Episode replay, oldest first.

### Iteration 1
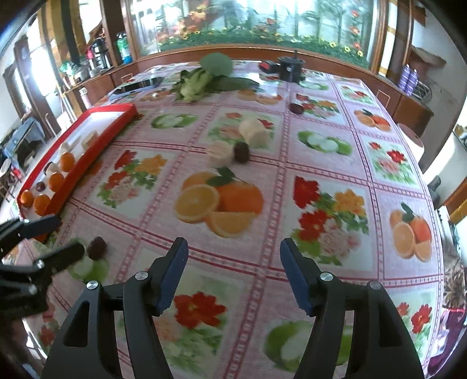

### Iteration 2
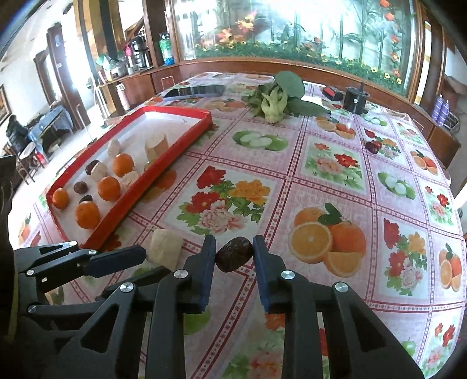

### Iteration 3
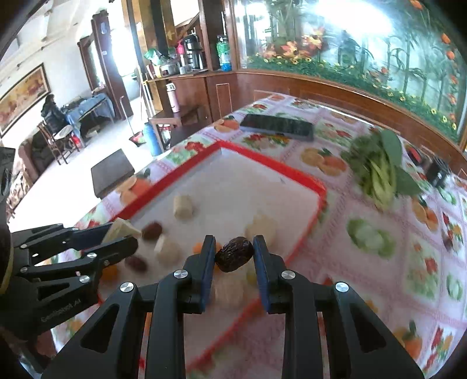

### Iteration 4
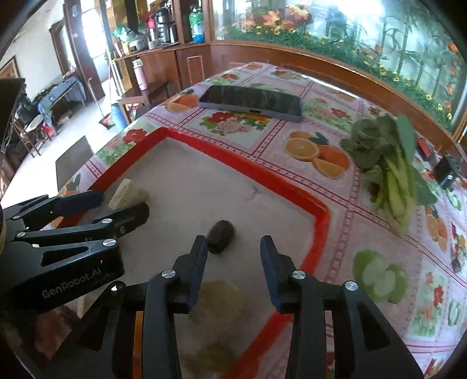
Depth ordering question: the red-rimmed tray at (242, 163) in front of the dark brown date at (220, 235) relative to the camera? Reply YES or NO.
NO.
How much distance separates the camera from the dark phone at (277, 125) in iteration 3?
Approx. 0.365 metres.
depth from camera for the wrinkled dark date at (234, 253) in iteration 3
Approx. 0.109 metres.
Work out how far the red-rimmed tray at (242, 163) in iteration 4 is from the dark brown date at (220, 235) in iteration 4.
Approx. 0.064 metres.
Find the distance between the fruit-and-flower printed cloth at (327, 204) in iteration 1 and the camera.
Approx. 0.167 metres.
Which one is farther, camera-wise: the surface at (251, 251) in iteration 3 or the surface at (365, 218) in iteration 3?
The surface at (365, 218) in iteration 3.
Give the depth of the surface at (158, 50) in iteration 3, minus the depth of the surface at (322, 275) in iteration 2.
1.110 metres.
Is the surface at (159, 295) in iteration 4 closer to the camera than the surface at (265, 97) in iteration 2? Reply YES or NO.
YES.
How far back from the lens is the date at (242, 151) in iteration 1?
Approx. 0.192 metres.
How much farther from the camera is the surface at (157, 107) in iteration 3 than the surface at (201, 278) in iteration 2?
1.695 metres.
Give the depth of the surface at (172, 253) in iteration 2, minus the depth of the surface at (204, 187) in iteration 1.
-0.043 metres.
